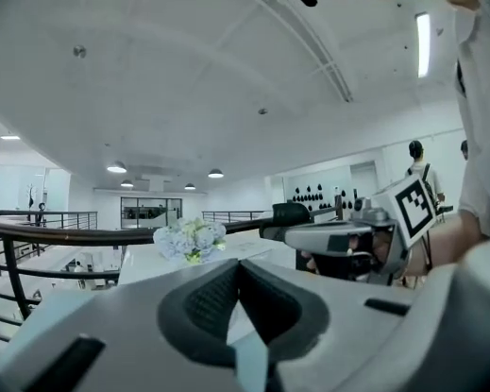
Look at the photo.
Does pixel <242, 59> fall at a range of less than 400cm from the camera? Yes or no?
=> yes
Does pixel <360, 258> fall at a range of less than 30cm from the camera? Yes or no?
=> yes
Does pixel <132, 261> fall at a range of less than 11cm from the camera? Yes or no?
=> no
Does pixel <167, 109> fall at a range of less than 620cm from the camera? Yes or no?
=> yes
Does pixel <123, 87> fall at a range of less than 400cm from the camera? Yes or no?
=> yes
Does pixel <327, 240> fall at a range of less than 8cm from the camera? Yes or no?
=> no
